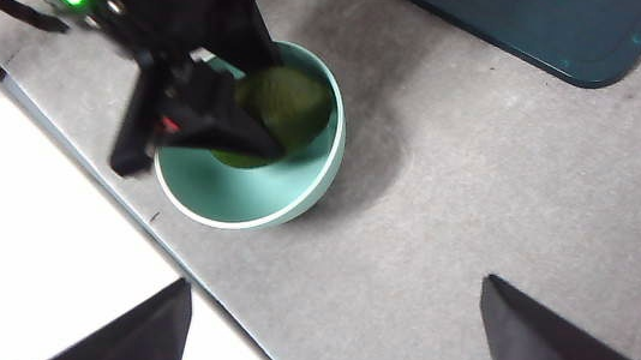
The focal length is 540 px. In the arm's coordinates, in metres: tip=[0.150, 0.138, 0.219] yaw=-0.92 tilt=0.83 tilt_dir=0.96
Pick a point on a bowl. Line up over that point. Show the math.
Bowl: at (291, 185)
Going straight down, the gripper lands at: (448, 356)
Gap right in the picture: about -0.092 m
Gap up in the picture: about 0.105 m
Picture right, in the arm's axes = (cos(yaw), sin(yaw)) = (cos(-0.92), sin(-0.92)) = (0.606, -0.796)
Picture up, in the arm's axes = (-sin(yaw), cos(yaw)) = (0.796, 0.606)
Move = gap right * picture right + gap up * picture up = -0.092 * (0.606, -0.796) + 0.105 * (0.796, 0.606) = (0.028, 0.137) m
New position = tip + move = (0.150, 0.138) + (0.028, 0.137) = (0.178, 0.275) m
Distance to move = sqrt(0.028^2 + 0.137^2) = 0.140 m
Lined up before the move (within 0.02 m)? 0.140 >= 0.02, so no
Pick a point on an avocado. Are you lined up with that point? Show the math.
Avocado: at (283, 107)
Going straight down, the gripper lands at: (448, 356)
Gap right in the picture: about -0.070 m
Gap up in the picture: about 0.123 m
Picture right, in the arm's axes = (cos(yaw), sin(yaw)) = (cos(-0.92), sin(-0.92)) = (0.606, -0.796)
Picture up, in the arm's axes = (-sin(yaw), cos(yaw)) = (0.796, 0.606)
Move = gap right * picture right + gap up * picture up = -0.070 * (0.606, -0.796) + 0.123 * (0.796, 0.606) = (0.055, 0.130) m
New position = tip + move = (0.150, 0.138) + (0.055, 0.130) = (0.205, 0.268) m
Distance to move = sqrt(0.055^2 + 0.130^2) = 0.141 m
Lined up (within 0.02 m)? 0.141 >= 0.02, so no
